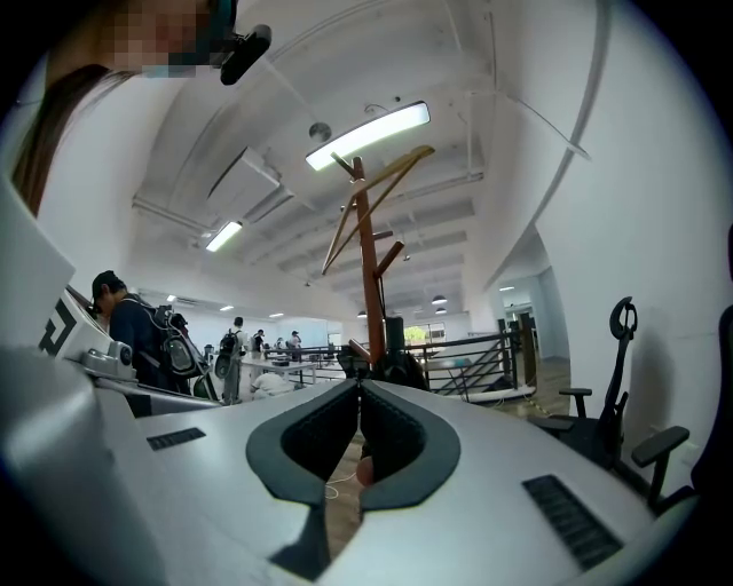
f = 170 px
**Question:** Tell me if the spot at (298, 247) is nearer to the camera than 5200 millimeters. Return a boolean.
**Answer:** true

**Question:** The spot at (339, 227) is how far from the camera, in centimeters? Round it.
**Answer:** Depth: 46 centimeters.

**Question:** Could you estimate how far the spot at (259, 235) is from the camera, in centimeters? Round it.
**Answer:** Roughly 305 centimeters from the viewpoint.

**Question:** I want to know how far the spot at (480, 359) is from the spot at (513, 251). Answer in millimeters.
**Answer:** My estimate is 2002 millimeters.

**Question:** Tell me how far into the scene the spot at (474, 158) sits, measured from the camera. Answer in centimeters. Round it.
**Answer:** 181 centimeters.

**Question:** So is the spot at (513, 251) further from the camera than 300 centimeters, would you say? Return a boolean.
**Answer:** false

